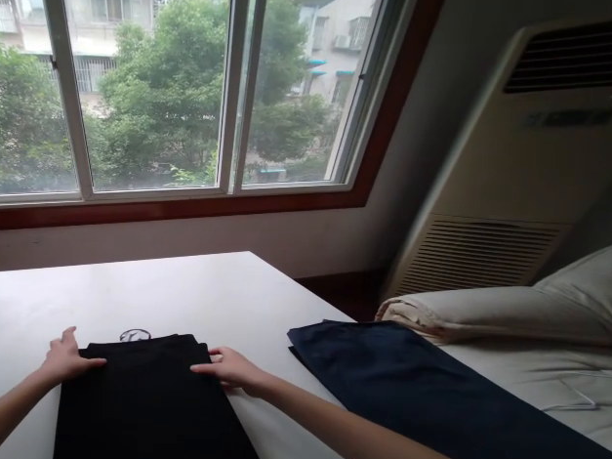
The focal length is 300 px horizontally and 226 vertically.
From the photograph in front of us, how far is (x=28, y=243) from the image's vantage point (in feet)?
3.849

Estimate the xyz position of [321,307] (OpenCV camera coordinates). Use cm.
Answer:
(3.6, 22.7, 73.2)

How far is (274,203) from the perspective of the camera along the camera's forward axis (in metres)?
2.070

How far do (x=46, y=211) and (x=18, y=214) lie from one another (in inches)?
5.36

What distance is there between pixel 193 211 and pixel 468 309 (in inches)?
53.47

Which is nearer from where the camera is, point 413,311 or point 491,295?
point 413,311

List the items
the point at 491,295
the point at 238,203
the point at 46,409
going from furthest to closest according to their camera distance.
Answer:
the point at 238,203
the point at 491,295
the point at 46,409

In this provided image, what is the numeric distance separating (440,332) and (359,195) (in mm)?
1201

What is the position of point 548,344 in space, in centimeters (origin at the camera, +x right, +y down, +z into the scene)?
(76.1, 54.0, 143.3)

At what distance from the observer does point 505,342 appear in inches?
53.78

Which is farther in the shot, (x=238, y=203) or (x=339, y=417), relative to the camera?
(x=238, y=203)

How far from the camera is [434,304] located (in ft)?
4.698

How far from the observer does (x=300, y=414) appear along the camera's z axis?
0.320 meters

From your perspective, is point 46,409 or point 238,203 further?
point 238,203

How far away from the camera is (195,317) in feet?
1.902

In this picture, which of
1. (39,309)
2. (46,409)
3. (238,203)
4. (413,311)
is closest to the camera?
(46,409)

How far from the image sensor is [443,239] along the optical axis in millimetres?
2061

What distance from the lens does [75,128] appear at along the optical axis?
3.547 ft

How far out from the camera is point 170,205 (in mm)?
1651

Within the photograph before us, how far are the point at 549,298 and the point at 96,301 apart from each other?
167.7 cm

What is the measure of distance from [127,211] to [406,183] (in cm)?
166.5

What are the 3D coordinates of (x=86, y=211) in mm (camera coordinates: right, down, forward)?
(-1067, -168, 1332)

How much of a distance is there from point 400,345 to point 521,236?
171.3cm
